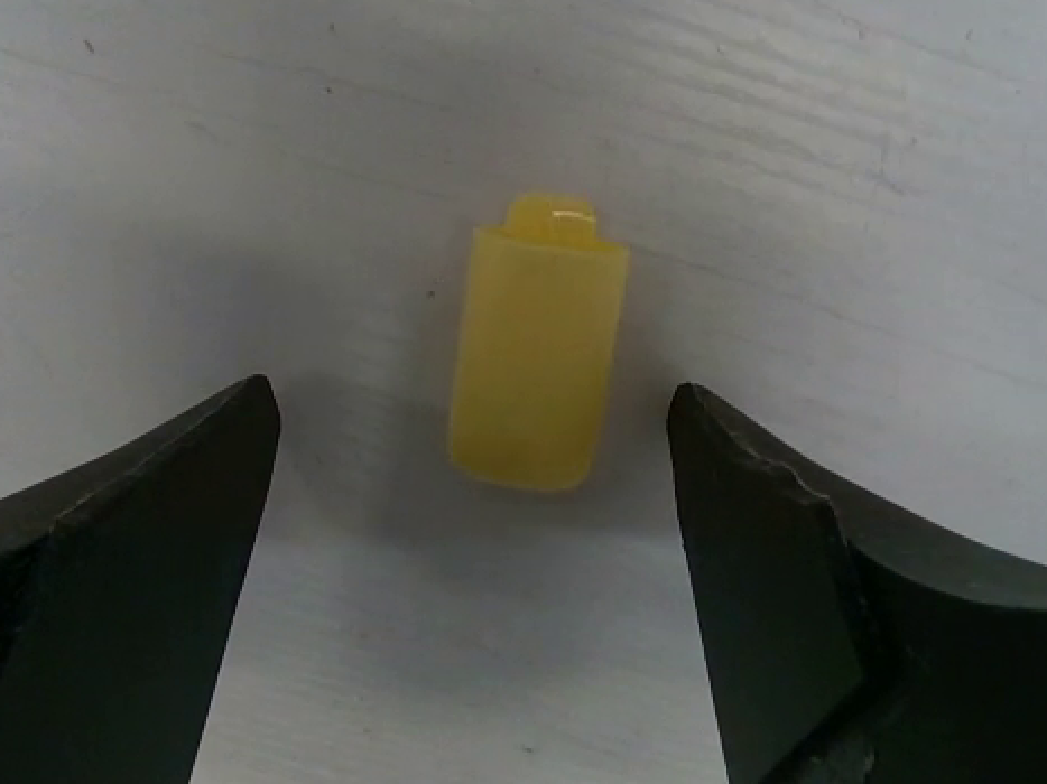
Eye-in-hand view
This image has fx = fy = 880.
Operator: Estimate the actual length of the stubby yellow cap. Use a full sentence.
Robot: A ruler laid along the stubby yellow cap would read about 4.6 cm.
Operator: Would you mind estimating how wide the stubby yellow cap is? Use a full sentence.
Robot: Width-wise, the stubby yellow cap comes in at 2.3 cm.
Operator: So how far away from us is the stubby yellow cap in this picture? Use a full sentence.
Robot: From where the picture was taken, the stubby yellow cap is about 12.9 cm away.
